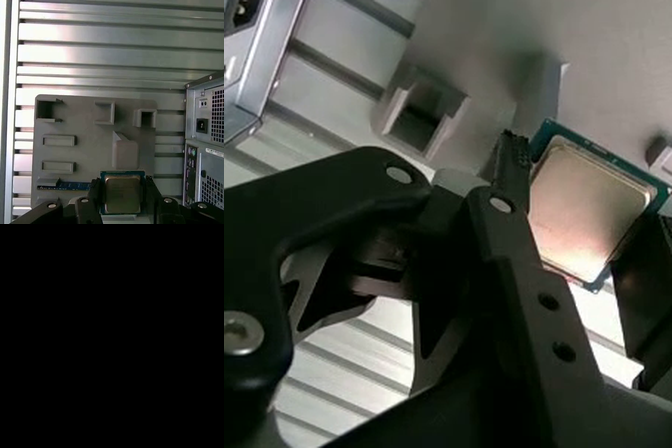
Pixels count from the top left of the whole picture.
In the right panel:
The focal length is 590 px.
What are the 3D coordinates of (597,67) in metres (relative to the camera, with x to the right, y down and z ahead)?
(0.078, -0.082, 0.301)

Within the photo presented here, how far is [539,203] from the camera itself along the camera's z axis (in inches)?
5.79

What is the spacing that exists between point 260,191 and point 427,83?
0.23m

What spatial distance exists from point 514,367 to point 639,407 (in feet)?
0.07

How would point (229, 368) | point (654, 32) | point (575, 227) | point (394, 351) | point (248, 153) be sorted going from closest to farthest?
point (229, 368) < point (575, 227) < point (654, 32) < point (248, 153) < point (394, 351)

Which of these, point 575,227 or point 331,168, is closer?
point 331,168

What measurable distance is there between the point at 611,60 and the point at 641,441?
10.13 inches

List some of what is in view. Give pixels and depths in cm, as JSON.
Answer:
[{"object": "cpu", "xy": [588, 206], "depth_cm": 14.6}]

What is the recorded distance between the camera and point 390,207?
103 millimetres

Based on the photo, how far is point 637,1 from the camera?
0.927 feet

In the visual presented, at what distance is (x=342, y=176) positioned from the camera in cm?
10.4

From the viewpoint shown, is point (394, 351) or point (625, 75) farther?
point (394, 351)

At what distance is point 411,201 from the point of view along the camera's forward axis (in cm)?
10.6

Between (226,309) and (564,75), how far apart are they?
26.5cm

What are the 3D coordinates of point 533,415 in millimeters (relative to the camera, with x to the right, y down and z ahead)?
(10, 23, 68)

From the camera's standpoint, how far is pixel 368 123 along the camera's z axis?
347 millimetres

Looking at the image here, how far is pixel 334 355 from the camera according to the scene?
0.44 meters

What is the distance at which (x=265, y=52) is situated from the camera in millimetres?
328
